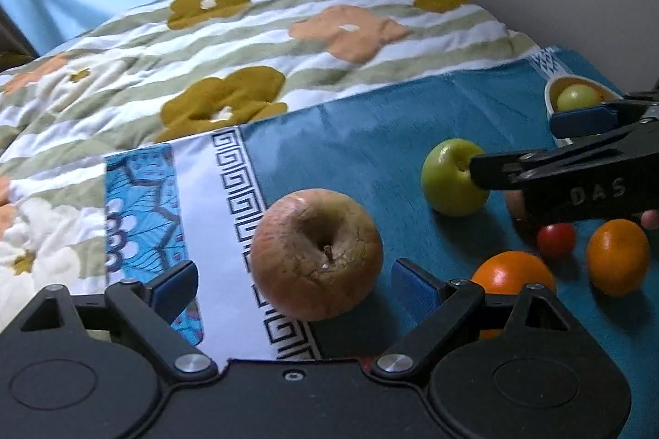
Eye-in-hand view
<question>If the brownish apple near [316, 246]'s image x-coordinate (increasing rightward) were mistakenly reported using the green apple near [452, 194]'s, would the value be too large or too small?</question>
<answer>Too large</answer>
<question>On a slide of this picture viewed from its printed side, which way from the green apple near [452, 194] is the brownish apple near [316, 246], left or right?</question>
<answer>Left</answer>
